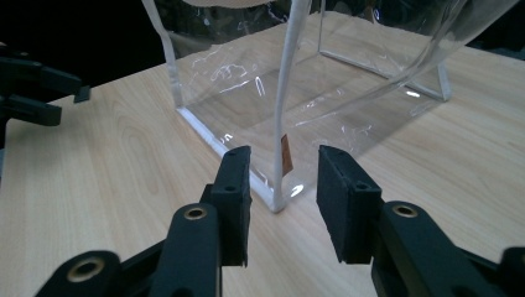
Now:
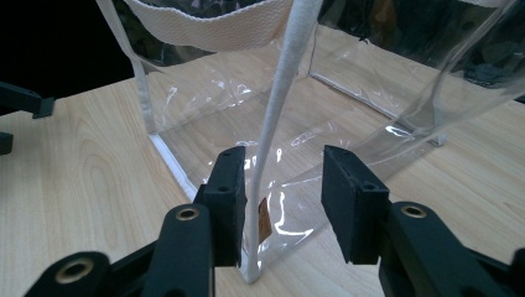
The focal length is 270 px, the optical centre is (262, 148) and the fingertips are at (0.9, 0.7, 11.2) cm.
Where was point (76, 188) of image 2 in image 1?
[117, 152]
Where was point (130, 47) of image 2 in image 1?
[161, 24]
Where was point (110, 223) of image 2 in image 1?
[150, 176]
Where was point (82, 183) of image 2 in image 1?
[122, 148]
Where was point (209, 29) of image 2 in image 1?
out of view
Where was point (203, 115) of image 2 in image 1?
[224, 90]
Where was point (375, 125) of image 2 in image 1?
[382, 88]
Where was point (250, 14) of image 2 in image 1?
out of view
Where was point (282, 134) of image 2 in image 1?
[296, 100]
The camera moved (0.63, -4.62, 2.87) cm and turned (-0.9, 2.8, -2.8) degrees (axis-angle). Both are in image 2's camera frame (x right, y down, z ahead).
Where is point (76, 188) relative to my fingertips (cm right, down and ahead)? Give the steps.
Same point in image 1: (117, 152)
Lens distortion: small
With the camera's turn undone = (117, 152) rotated by (0.9, -2.8, 2.8) degrees = (100, 140)
Parallax in y = 140 - 188 = -48 px
Pixels from centre = 140 - 148 = -8 px
Depth = (focal length * move down - pixels from centre * move ahead) / parallax = (270 * (-4.62) - (-8) * 2.87) / (-48) = (-1247.4 - (-22.96)) / (-48) = -1224.44 / (-48) = 25.5 cm
Right of the camera: about -17.7 cm
Down from the camera: about 3.9 cm
Offset = (right, down, depth) - fingertips = (-17.7, 3.9, 25.5) - (0.9, 0.7, 11.2) = (-18.6, 3.2, 14.3) cm
Between the fingers? no
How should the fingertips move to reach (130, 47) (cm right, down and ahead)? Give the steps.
Same point in image 1: (161, 24)
Lens distortion: small
With the camera's turn undone = (161, 24) rotated by (0.9, -2.8, 2.8) degrees = (151, 11)
Parallax in y = 11 - 47 = -36 px
Pixels from centre = 11 - 148 = -137 px
Depth = (focal length * move down - pixels from centre * move ahead) / parallax = (270 * (-4.62) - (-137) * 2.87) / (-36) = (-1247.4 - (-393.19)) / (-36) = -854.21 / (-36) = 23.7 cm
Right of the camera = (x - centre x) * depth / focal length = (130 - 262) * 23.7 / 270 = -11.6 cm
Down from the camera = (y - centre y) * depth / focal length = (47 - 148) * 23.7 / 270 = -8.9 cm
Offset = (right, down, depth) - fingertips = (-11.6, -8.9, 23.7) - (0.9, 0.7, 11.2) = (-12.5, -9.6, 12.5) cm
Between the fingers? no
